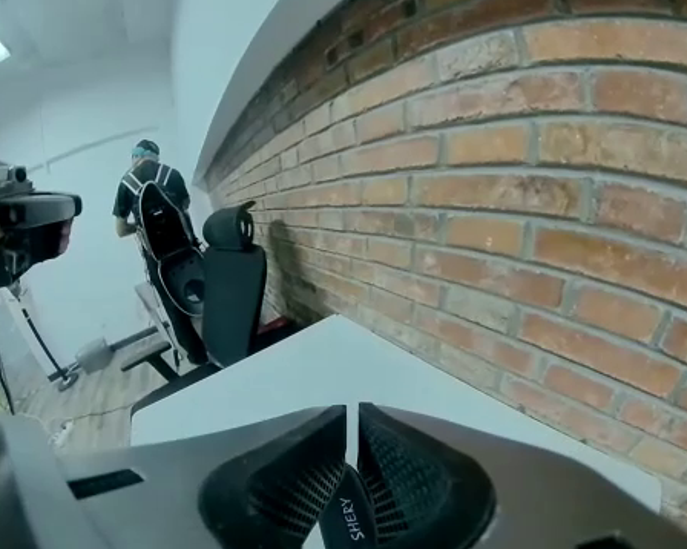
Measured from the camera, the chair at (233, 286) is 0.764m away.
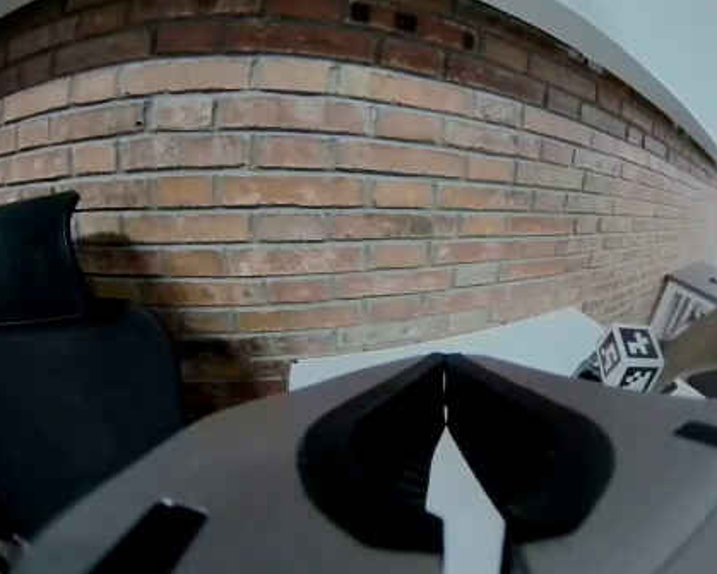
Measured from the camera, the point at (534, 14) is 0.204m away.
